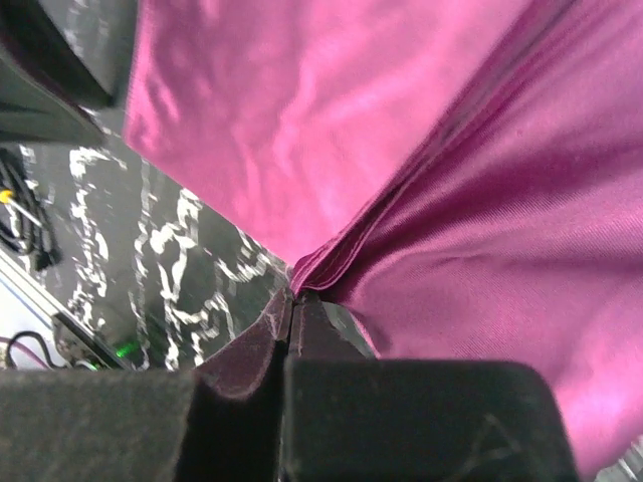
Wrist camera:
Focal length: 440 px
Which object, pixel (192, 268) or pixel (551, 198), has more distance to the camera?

pixel (192, 268)

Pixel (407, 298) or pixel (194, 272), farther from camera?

pixel (194, 272)

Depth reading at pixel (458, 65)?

6.9 inches

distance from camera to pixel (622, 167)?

5.9 inches

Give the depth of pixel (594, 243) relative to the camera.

6.2 inches

